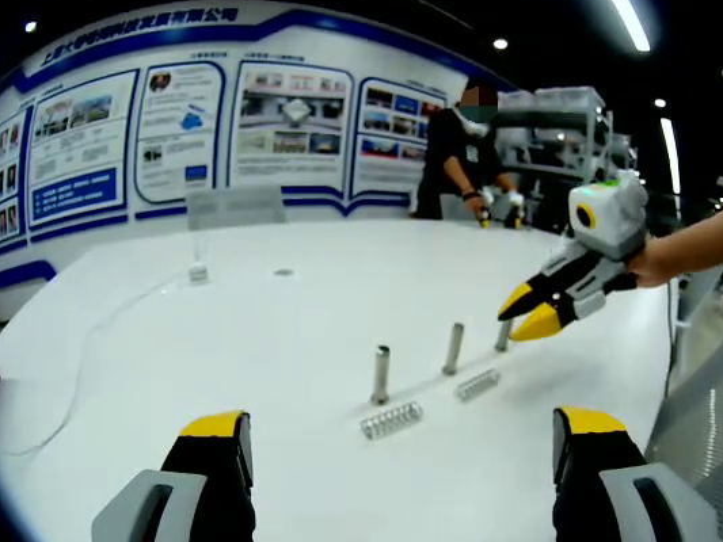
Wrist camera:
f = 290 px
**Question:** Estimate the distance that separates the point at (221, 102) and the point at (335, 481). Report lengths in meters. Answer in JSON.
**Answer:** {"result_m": 2.298}

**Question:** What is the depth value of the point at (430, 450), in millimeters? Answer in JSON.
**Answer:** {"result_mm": 188}

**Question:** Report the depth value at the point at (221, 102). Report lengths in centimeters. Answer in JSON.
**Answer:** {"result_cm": 167.5}

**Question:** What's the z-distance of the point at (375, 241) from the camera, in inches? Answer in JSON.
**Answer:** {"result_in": 33.6}

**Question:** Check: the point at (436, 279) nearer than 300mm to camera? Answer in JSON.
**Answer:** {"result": false}

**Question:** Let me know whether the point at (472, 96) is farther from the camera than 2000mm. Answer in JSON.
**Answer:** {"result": false}

